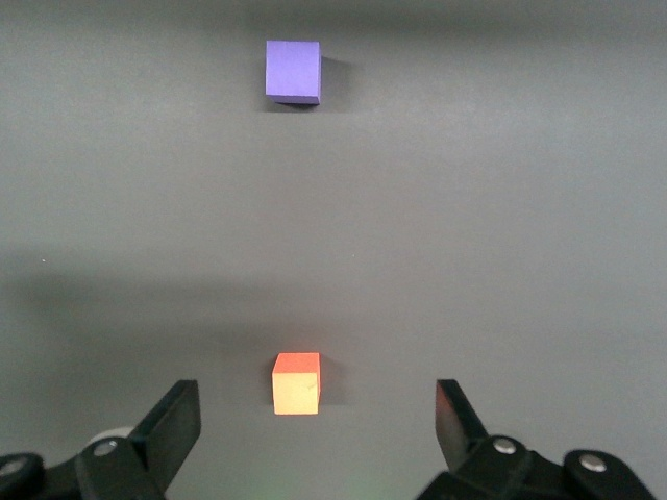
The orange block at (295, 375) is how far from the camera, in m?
0.543 metres
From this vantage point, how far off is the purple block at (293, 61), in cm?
46.2 centimetres
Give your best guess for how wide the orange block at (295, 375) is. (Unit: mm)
63 millimetres
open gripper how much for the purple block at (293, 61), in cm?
6.3 centimetres
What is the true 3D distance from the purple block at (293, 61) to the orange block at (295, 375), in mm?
394 millimetres
